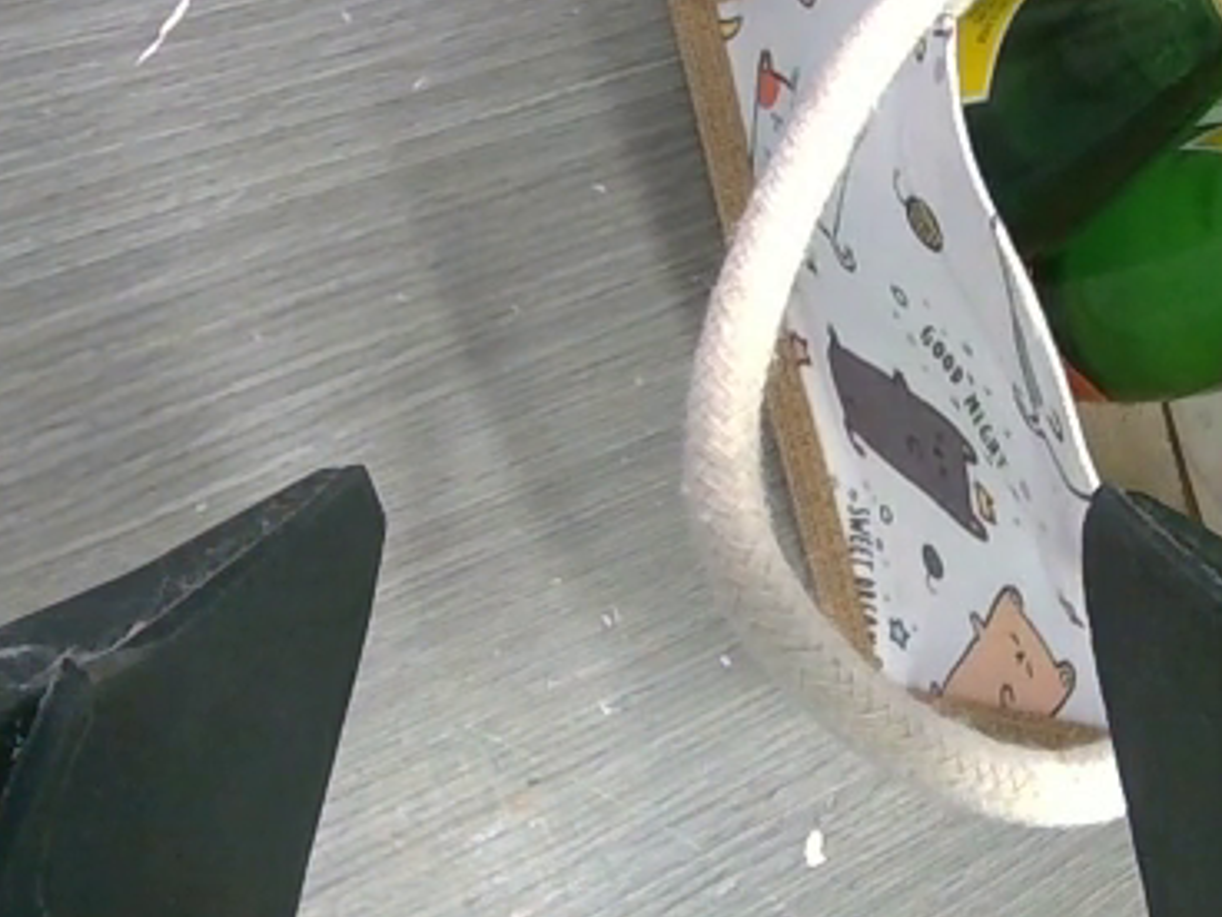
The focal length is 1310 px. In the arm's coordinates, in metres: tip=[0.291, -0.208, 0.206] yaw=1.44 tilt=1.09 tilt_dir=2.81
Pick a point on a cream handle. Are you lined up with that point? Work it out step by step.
Cream handle: at (742, 423)
Spot straight below the gripper: (723, 504)
Offset right in the picture ≈ 0.003 m
Offset up in the picture ≈ 0.010 m
Picture right, in the arm's axes = (cos(yaw), sin(yaw)) = (cos(1.44), sin(1.44)) = (0.130, 0.991)
Picture up, in the arm's axes = (-sin(yaw), cos(yaw)) = (-0.991, 0.130)
Move = offset right * picture right + offset up * picture up = 0.003 * (0.130, 0.991) + 0.010 * (-0.991, 0.130) = (-0.010, 0.004) m
New position = tip + move = (0.291, -0.208) + (-0.010, 0.004) = (0.281, -0.204) m
Length of the move = sqrt((-0.010)^2 + 0.004^2) = 0.011 m
Lined up (within 0.02 m)? 0.011 < 0.02, so yes
